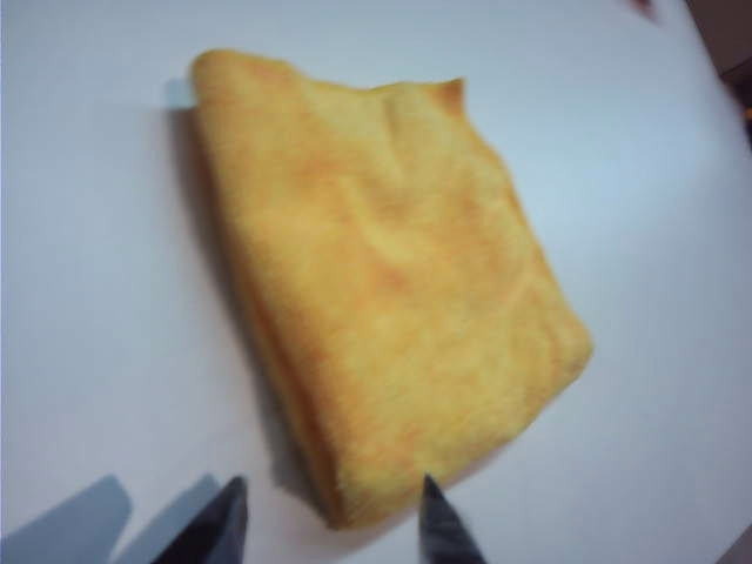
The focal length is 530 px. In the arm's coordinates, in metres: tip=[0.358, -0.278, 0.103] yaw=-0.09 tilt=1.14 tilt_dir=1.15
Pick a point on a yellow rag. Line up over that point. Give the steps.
Yellow rag: pixel (382, 276)
Going straight down, the gripper lands at: (195, 528)
Offset right in the picture ≈ 0.043 m
Offset up in the picture ≈ 0.084 m
Picture right, in the arm's axes = (cos(yaw), sin(yaw)) = (cos(-0.09), sin(-0.09)) = (0.996, -0.090)
Picture up, in the arm's axes = (-sin(yaw), cos(yaw)) = (0.090, 0.996)
Move = offset right * picture right + offset up * picture up = 0.043 * (0.996, -0.090) + 0.084 * (0.090, 0.996) = (0.050, 0.080) m
New position = tip + move = (0.358, -0.278) + (0.050, 0.080) = (0.408, -0.198) m
Length of the move = sqrt(0.050^2 + 0.080^2) = 0.094 m
Lined up to begin with (within 0.02 m)? 0.094 >= 0.02, so no
